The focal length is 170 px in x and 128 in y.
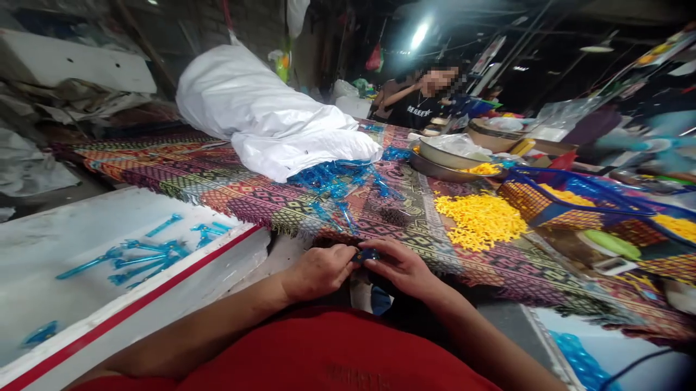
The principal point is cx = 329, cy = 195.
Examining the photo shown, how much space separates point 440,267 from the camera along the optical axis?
0.35m

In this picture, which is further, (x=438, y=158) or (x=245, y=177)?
(x=438, y=158)

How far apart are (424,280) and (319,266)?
14.3 centimetres

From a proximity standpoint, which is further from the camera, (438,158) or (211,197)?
(438,158)

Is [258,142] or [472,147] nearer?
[258,142]

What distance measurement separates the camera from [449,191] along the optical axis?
2.016 ft

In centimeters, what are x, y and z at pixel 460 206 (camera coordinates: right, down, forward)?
(38.7, 4.5, 50.8)

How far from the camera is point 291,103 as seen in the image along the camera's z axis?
51.6cm

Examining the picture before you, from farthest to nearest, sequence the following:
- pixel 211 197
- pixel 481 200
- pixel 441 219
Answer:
pixel 481 200
pixel 441 219
pixel 211 197

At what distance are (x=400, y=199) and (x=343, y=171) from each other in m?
0.22

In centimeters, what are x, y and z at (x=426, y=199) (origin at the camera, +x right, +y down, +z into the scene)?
(30.9, 1.9, 54.9)

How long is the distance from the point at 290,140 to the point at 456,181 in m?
0.63

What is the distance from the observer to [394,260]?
254 millimetres

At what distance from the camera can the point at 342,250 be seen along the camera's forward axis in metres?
0.25

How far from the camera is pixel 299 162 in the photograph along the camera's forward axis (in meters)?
0.48

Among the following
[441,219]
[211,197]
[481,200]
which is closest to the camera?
[211,197]

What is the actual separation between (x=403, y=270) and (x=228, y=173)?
53.3cm

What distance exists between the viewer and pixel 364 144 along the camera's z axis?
579 mm

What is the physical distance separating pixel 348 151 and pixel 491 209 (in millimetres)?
479

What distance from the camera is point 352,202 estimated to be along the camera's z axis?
0.48 meters

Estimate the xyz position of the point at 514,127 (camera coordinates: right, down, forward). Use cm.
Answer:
(106.3, -51.6, 98.6)

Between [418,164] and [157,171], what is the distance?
2.800 feet

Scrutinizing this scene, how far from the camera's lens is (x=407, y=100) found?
4.329 ft
